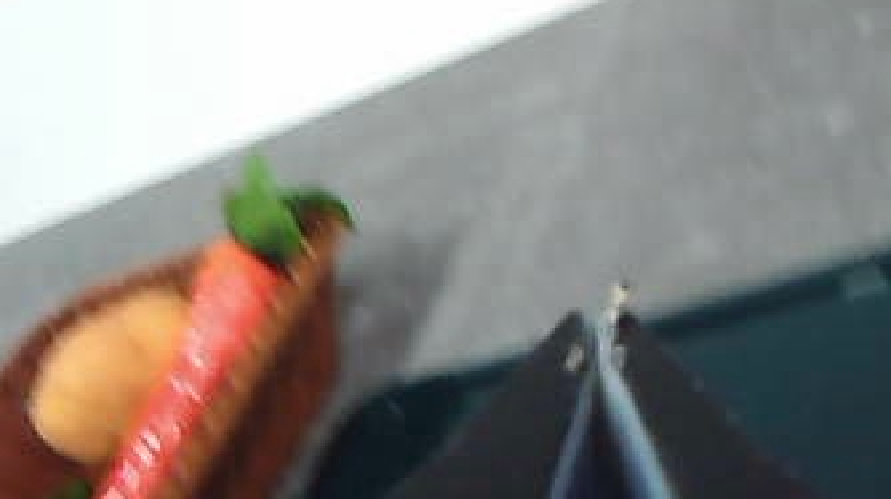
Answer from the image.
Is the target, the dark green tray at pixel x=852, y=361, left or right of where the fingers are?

right

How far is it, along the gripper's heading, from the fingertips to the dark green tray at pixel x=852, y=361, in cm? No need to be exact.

~24 cm

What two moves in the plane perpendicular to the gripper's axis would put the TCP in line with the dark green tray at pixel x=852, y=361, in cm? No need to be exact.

8 cm right, then 15 cm down

